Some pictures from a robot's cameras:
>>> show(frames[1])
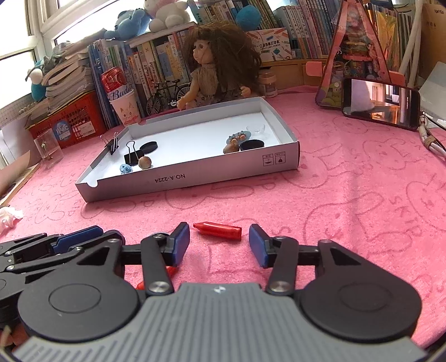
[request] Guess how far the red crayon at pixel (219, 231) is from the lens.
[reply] Approx. 17.4 centimetres.
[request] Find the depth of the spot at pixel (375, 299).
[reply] Approx. 4.0 centimetres.
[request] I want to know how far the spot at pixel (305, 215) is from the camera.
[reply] Approx. 17.7 centimetres.
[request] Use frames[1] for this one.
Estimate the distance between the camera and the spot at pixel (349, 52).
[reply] Approx. 29.1 centimetres.
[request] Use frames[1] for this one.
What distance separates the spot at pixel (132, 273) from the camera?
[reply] Approx. 15.7 centimetres.
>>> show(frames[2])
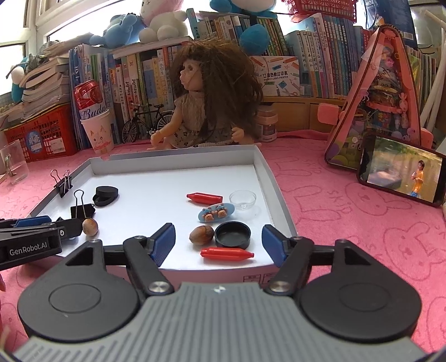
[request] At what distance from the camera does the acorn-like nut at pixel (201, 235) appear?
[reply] Approx. 18.4 centimetres.
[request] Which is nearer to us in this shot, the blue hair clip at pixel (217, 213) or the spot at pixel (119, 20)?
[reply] The blue hair clip at pixel (217, 213).
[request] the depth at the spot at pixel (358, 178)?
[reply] Approx. 26.4 centimetres.
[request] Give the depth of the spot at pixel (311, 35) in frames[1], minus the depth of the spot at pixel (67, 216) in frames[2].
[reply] 22.7 centimetres.
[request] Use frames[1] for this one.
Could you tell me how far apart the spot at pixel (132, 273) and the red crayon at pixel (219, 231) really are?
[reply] Approx. 8.7 centimetres.
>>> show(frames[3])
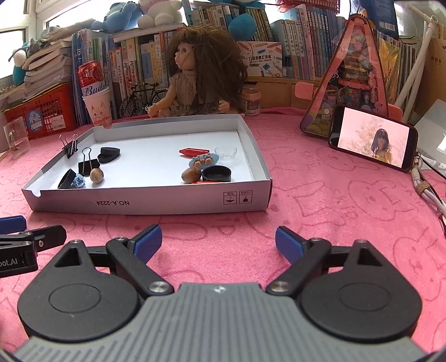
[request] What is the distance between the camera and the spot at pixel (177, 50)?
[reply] Approx. 40.2 centimetres.
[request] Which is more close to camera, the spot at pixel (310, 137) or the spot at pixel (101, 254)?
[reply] The spot at pixel (101, 254).
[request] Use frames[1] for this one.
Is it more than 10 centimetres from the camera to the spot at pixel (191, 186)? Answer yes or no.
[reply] Yes.
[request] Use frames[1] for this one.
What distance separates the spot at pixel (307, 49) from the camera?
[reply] Approx. 47.4 centimetres.
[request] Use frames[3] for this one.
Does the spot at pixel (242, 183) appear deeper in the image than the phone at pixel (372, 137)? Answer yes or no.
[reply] No.
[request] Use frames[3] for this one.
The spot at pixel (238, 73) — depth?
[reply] Approx. 38.9 centimetres.
